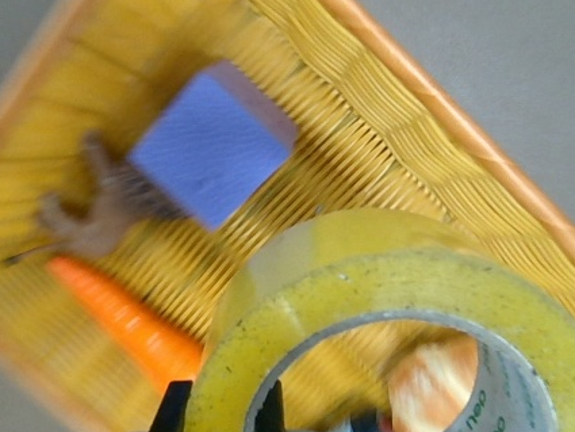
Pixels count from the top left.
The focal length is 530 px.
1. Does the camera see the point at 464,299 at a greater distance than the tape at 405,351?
No
